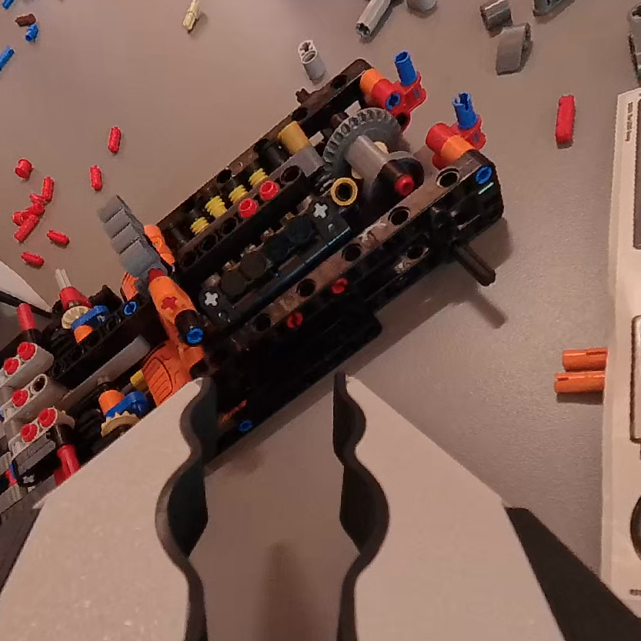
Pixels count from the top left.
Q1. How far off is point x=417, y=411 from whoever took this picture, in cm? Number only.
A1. 17.3

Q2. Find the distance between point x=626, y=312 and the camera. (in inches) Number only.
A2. 6.2

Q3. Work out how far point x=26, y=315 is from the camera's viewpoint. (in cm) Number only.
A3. 22.3

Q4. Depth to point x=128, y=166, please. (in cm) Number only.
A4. 31.8

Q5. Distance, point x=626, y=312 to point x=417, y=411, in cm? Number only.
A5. 5.5

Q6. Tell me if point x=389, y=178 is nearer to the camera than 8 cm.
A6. No.

